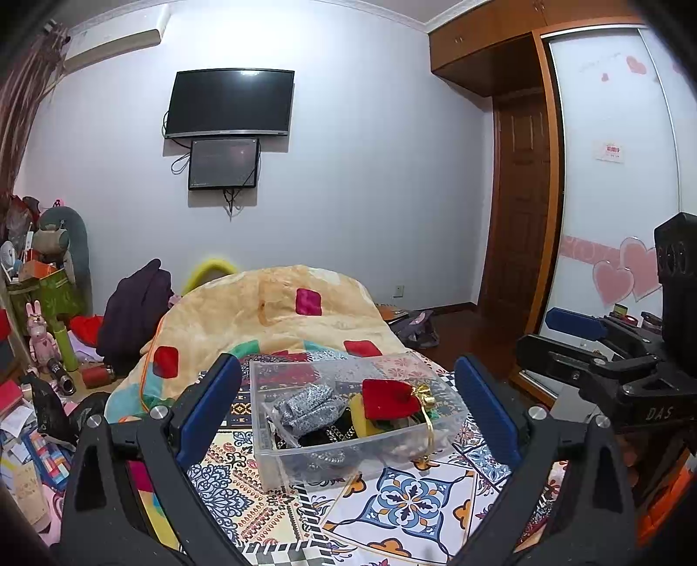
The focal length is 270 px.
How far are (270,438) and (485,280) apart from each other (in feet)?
7.697

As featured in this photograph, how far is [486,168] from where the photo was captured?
2029mm

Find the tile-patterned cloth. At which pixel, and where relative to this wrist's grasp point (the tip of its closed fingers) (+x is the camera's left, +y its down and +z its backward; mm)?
[404,500], offset (-61, 205, -85)

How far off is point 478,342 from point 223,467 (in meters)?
1.952

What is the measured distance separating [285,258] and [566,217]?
1.599 metres

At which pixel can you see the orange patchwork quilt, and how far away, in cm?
[270, 314], 75.7 cm

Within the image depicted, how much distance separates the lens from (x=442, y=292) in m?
2.211

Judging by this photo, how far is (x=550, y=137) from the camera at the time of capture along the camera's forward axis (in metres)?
0.881

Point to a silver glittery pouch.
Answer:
[307,402]

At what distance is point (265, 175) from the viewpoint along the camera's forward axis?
142.1 cm

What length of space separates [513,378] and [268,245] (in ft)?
5.403

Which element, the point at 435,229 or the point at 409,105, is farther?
the point at 435,229

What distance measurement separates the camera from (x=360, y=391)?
0.413m

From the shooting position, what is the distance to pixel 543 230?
1560 millimetres

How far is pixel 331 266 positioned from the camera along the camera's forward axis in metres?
1.749

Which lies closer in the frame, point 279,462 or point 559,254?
point 279,462

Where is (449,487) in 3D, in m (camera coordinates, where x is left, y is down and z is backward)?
(-0.118, 0.243, -0.229)

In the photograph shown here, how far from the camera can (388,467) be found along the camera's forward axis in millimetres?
265

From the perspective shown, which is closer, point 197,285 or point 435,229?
point 197,285

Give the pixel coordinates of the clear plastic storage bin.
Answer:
[348,435]

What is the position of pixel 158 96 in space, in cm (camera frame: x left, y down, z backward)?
(113.1, -109.7, -99.0)
